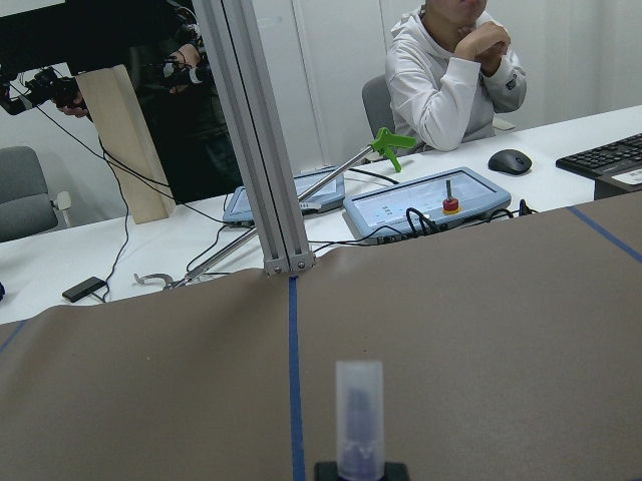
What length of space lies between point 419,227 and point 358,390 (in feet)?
2.25

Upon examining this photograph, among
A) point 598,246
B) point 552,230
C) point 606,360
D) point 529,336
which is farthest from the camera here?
point 552,230

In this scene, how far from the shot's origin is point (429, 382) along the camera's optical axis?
0.42m

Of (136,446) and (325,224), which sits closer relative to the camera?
(136,446)

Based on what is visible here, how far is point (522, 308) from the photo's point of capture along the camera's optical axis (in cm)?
48.3

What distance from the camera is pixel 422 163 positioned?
1.23 meters

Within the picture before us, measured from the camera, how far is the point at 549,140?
1.19m

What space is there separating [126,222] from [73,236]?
0.487 ft

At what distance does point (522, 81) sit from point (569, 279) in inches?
36.06

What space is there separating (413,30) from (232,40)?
0.86m

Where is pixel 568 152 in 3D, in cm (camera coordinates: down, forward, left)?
(-20.3, 109.2, -58.3)

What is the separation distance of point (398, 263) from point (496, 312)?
15.5cm

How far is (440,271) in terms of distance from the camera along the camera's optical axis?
57.4 centimetres

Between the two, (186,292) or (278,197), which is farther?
(186,292)

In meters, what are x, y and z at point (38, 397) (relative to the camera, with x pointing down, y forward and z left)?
(0.176, 0.510, 0.313)

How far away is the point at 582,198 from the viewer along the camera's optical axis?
0.88 meters

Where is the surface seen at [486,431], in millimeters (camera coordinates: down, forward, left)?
(151, 361, -129)

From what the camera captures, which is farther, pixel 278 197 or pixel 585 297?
pixel 278 197

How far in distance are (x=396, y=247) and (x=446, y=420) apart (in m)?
0.30

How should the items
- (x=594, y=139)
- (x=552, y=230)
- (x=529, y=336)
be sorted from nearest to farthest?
1. (x=529, y=336)
2. (x=552, y=230)
3. (x=594, y=139)

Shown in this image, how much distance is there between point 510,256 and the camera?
0.57 metres

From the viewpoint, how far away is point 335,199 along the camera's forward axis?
3.469 ft

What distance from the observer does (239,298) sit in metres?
0.61
